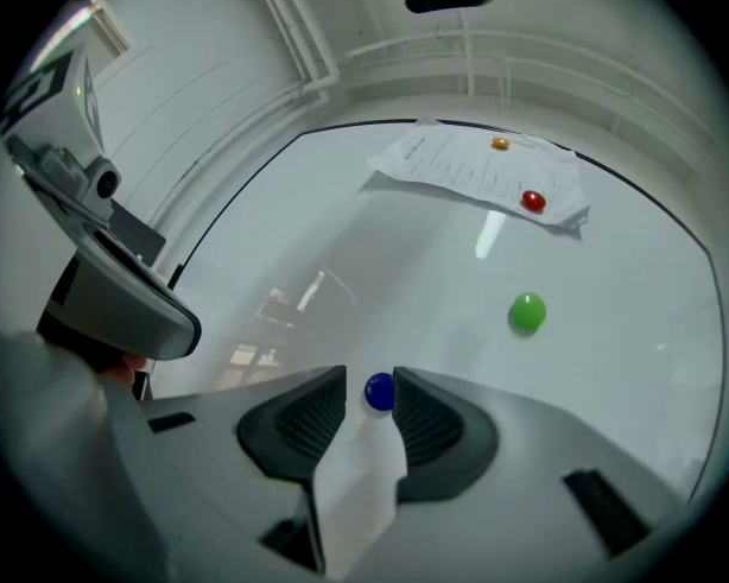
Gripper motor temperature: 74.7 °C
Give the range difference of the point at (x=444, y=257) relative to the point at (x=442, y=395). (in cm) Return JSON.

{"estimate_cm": 9.2}

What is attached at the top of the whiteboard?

A sheet of paper

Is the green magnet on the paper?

No, it isn't.

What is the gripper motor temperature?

The gripper motor temperature is 74.7 °C.

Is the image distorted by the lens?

Yes, it has strong fisheye distortion with dark corners.

